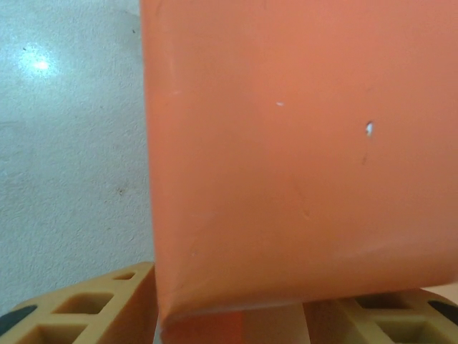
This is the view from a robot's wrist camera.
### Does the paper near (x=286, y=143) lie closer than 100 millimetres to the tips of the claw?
yes

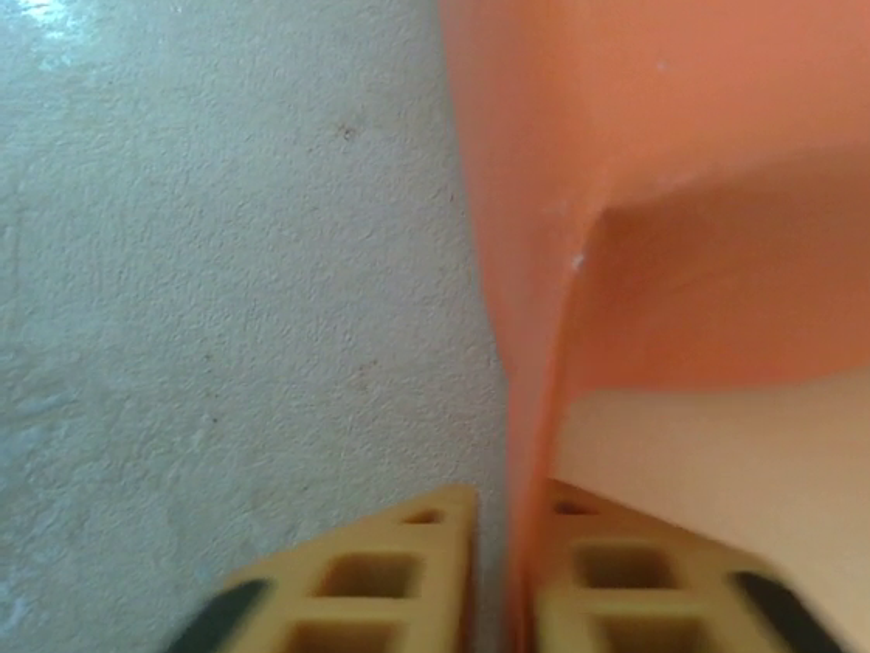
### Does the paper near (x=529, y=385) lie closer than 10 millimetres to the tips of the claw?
no

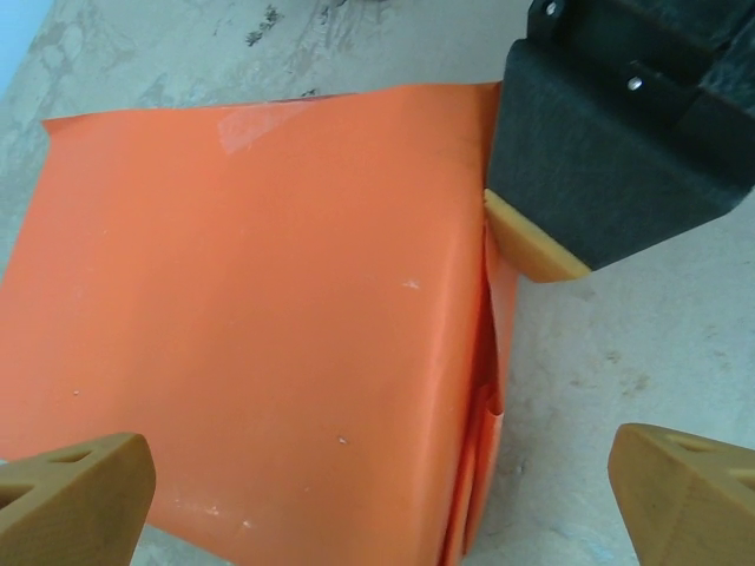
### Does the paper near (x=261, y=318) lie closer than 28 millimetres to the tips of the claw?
no

